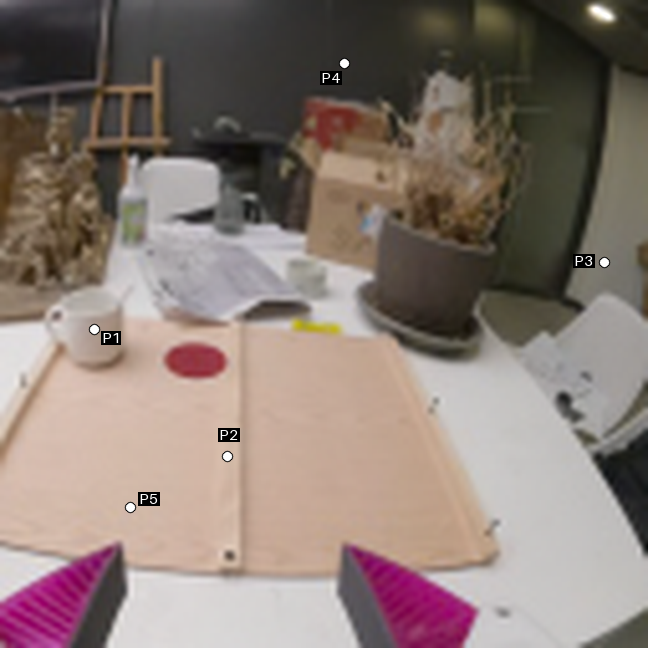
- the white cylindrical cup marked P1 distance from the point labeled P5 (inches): 10.2
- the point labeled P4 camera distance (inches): 94.2
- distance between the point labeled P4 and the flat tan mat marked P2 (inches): 103.3
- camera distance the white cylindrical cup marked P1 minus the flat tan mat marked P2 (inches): 2.9
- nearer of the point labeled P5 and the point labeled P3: point labeled P5
